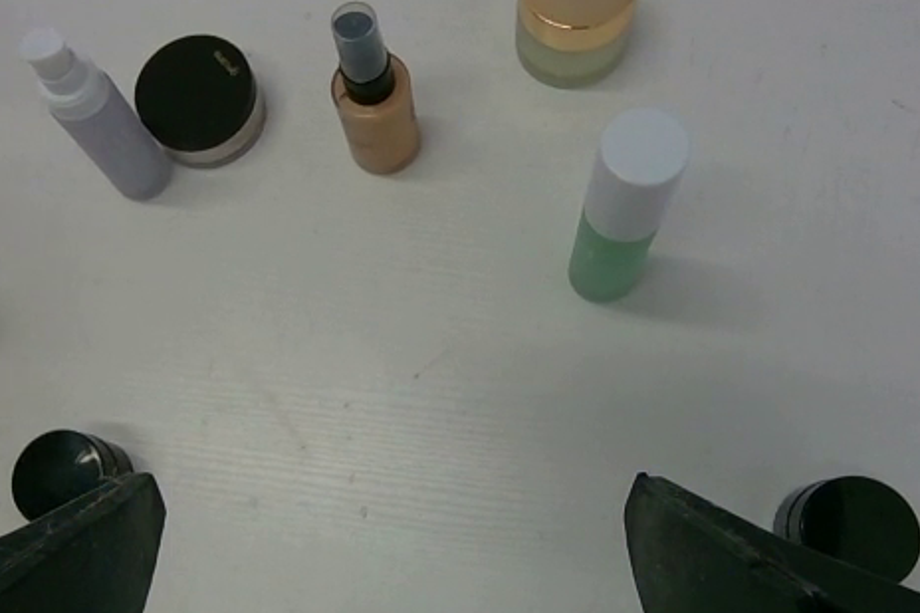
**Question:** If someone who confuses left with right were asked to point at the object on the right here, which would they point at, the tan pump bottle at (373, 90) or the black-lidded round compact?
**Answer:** the black-lidded round compact

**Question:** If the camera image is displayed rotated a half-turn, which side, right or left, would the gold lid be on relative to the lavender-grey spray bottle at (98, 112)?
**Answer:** left

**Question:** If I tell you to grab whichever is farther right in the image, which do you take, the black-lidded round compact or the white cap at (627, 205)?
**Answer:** the white cap

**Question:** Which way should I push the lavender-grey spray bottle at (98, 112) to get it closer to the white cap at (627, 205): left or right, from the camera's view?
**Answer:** right

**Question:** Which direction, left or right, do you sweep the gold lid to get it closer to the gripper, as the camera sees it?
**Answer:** left

